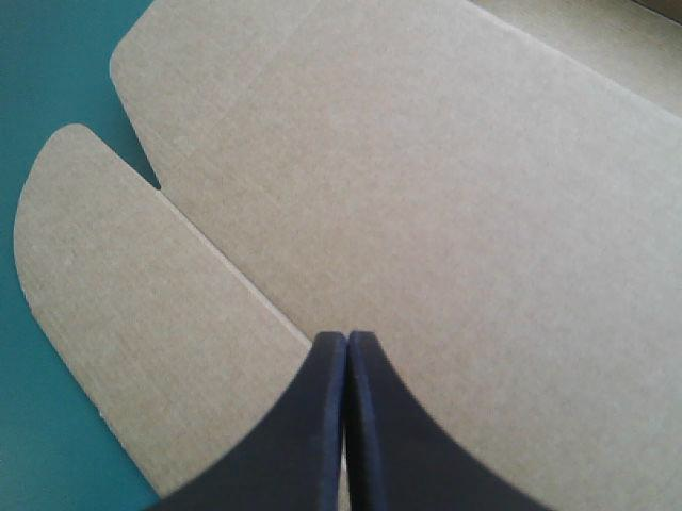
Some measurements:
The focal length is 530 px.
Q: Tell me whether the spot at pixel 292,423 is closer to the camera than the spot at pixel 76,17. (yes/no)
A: Yes
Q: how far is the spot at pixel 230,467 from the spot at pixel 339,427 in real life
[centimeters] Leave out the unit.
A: 2.3
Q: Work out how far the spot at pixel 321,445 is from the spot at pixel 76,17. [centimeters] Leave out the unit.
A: 43.9
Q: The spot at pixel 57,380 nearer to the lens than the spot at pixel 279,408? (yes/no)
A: No
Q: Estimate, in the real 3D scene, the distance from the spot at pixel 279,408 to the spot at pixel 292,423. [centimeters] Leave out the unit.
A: 0.5
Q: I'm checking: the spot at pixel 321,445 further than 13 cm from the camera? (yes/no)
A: No
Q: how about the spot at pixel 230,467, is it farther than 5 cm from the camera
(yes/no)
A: Yes
